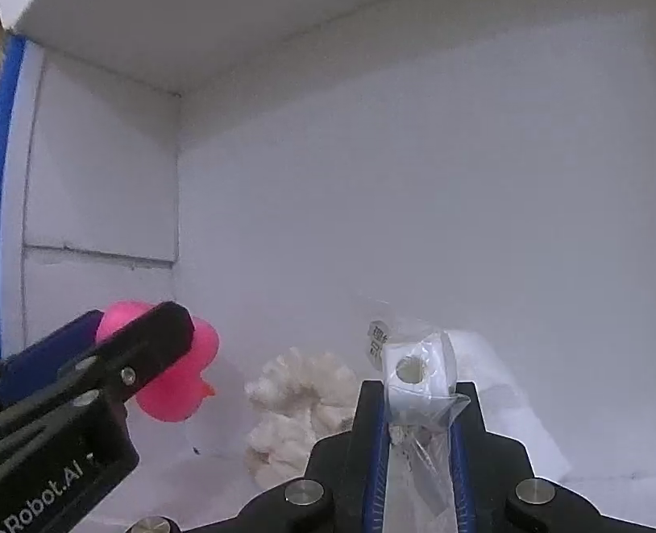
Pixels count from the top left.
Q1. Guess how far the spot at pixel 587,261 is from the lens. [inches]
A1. 6.0 inches

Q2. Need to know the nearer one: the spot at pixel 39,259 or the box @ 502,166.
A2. the box @ 502,166

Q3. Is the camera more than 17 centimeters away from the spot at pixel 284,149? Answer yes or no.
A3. yes

